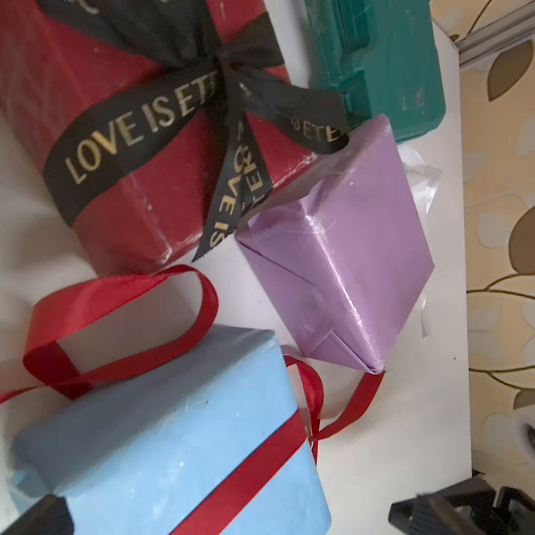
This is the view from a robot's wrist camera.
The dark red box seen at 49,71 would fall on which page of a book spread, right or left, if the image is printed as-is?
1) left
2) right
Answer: 1
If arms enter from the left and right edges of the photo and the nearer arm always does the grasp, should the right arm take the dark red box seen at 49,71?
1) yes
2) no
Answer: 2
